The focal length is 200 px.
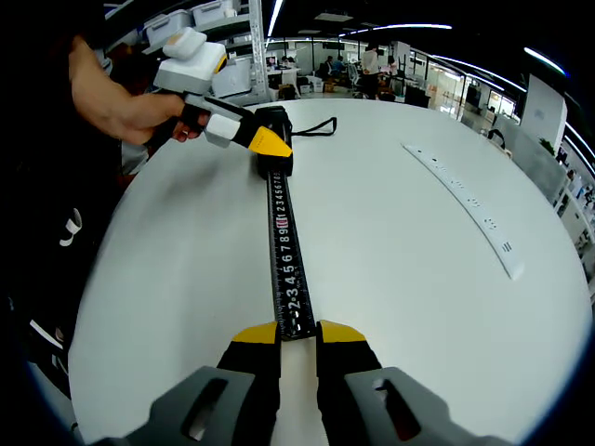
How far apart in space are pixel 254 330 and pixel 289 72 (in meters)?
4.730

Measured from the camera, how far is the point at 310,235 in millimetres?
183

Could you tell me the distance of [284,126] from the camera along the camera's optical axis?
21.2 centimetres

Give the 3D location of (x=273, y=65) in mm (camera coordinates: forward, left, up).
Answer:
(3375, 648, 3839)

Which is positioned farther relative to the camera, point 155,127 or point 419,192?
point 419,192

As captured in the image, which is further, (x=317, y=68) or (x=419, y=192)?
(x=317, y=68)

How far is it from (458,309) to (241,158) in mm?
349

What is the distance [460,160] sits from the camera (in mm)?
298

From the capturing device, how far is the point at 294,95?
3.560 metres

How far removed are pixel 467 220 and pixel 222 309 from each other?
28.9 centimetres

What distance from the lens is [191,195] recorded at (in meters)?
0.238

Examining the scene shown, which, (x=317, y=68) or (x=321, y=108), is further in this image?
(x=317, y=68)

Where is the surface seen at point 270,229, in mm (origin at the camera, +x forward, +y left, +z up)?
(176, 28, 0)

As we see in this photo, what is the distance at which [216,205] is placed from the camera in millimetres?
219

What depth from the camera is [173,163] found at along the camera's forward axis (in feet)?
1.056

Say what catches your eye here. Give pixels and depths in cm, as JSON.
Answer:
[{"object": "blade", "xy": [285, 251], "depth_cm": 15.7}]

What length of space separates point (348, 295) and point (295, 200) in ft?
0.396

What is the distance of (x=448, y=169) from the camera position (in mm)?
267
